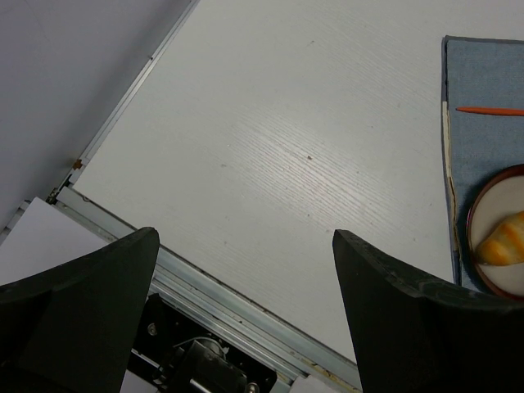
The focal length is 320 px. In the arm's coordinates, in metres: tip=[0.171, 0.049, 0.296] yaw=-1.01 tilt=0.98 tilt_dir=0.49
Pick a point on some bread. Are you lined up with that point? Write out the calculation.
Bread: pixel (503, 247)
Where the gripper would land if lowered straight down: (232, 232)
Offset right in the image ≈ 0.356 m
Offset up in the image ≈ -0.020 m
Image right, in the arm's axes = (cos(yaw), sin(yaw)) = (cos(-1.01), sin(-1.01)) = (0.532, -0.847)
Image up, in the arm's axes = (-sin(yaw), cos(yaw)) = (0.847, 0.532)
Move = offset right · image right + offset up · image up = 0.356 · (0.532, -0.847) + (-0.020) · (0.847, 0.532) = (0.172, -0.312) m
New position = tip + move = (0.171, 0.049) + (0.172, -0.312) = (0.343, -0.263) m
Length of the move = √(0.172² + (-0.312)²) = 0.356 m
Lined up (within 0.02 m)? 0.356 ≥ 0.02, so no
